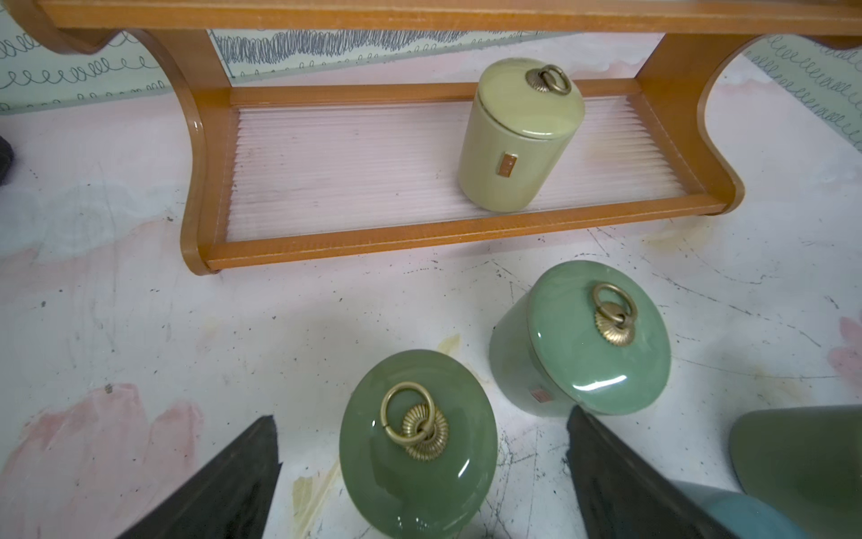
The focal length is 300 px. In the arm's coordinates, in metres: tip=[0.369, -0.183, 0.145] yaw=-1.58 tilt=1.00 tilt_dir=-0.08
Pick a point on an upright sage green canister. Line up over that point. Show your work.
Upright sage green canister: at (417, 466)
Going straight down, the gripper lands at: (416, 437)
Gap right in the picture ≈ 0.001 m
Gap up in the picture ≈ -0.010 m
Picture right, in the arm's axes = (cos(yaw), sin(yaw)) = (cos(-1.58), sin(-1.58)) = (-0.009, -1.000)
Picture up, in the arm's axes = (-sin(yaw), cos(yaw)) = (1.000, -0.009)
Move = gap right · picture right + gap up · picture up = 0.001 · (-0.009, -1.000) + (-0.010) · (1.000, -0.009) = (-0.010, -0.001) m
Goal = tip + move = (0.369, -0.183) + (-0.010, -0.001) = (0.359, -0.184) m
Length of the move = √((-0.010)² + (-0.001)²) = 0.010 m
Lined up already (within 0.02 m)? 0.010 < 0.02, so yes
